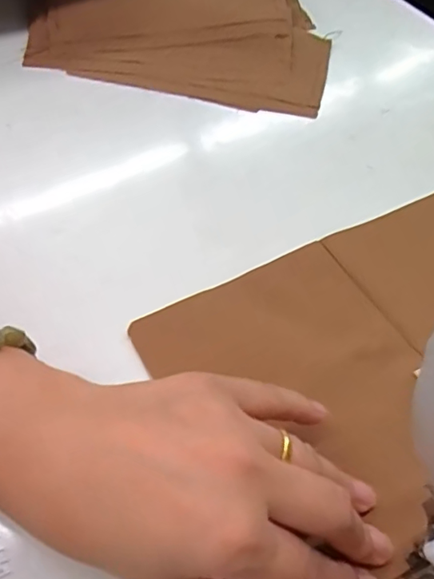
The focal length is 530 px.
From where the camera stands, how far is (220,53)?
1.455 ft

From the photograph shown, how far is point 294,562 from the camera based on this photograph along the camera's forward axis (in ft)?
0.630

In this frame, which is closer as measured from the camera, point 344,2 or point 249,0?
point 249,0

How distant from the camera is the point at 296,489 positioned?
196 mm

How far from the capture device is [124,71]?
1.432 feet

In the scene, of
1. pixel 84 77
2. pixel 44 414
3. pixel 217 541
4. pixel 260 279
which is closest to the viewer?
pixel 217 541

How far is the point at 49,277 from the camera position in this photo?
20.98 inches

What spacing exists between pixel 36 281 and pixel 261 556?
41.6cm

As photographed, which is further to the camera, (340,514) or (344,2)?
(344,2)

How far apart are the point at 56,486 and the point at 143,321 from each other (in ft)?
0.404

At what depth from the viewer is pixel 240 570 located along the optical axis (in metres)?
0.180

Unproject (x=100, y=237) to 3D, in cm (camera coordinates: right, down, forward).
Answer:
(-11.7, -5.2, 52.0)

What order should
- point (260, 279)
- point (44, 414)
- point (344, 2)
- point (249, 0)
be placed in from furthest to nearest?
point (344, 2)
point (249, 0)
point (260, 279)
point (44, 414)

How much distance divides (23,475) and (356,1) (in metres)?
0.523

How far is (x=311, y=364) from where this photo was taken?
28.7 centimetres

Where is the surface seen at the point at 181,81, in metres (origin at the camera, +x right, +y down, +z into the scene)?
(-0.030, -0.171, 0.429)

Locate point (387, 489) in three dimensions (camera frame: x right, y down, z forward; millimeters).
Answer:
(78, 93, 253)

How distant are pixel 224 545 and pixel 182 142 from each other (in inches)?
14.19

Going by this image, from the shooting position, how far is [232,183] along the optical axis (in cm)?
50.8

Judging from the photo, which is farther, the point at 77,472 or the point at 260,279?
the point at 260,279

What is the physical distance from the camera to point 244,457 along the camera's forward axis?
0.188m

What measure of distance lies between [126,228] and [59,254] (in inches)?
2.90

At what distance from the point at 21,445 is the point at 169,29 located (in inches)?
15.11
